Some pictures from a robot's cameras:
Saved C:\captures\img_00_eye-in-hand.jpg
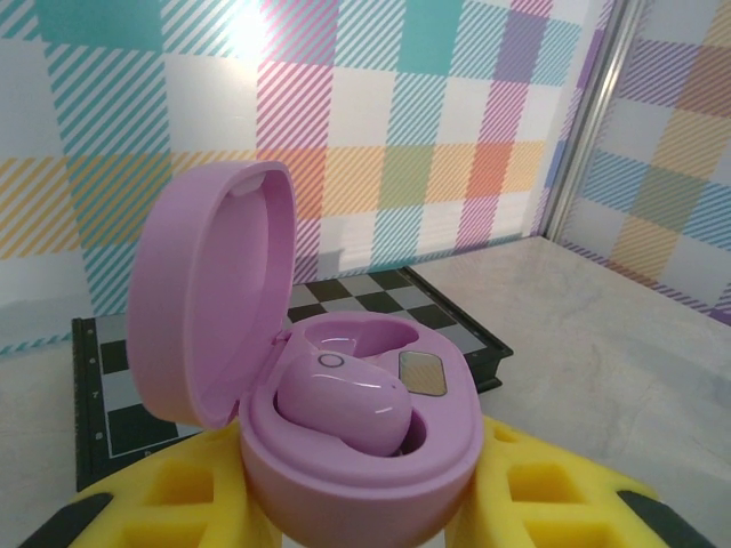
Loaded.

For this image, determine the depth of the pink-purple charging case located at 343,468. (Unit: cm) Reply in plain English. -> Estimated at 5.7 centimetres.
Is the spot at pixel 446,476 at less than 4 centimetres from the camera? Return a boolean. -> False
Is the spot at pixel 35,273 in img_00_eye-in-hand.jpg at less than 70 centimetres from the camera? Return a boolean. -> True
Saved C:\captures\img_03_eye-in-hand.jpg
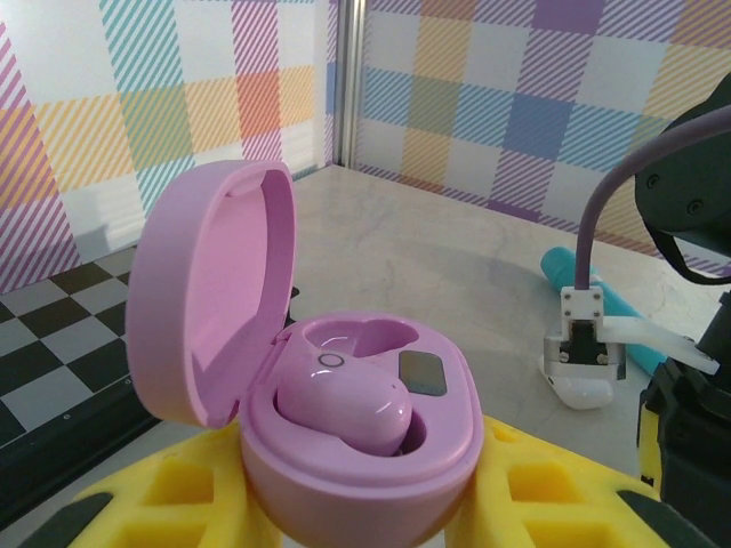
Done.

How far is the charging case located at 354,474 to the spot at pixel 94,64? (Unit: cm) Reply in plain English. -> Estimated: 53.3 centimetres.
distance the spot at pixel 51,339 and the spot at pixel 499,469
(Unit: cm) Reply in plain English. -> roughly 36.7 centimetres
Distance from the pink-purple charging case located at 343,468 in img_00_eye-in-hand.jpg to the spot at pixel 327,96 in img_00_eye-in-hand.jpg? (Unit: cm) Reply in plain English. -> Somewhere around 49.6 centimetres.
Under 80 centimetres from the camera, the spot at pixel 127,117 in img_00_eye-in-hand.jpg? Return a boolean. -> True
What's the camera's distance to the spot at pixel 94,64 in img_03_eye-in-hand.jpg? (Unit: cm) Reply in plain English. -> Roughly 45.0 centimetres.
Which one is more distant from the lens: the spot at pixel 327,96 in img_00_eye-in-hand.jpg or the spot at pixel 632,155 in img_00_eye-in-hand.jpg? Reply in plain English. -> It would be the spot at pixel 632,155 in img_00_eye-in-hand.jpg.
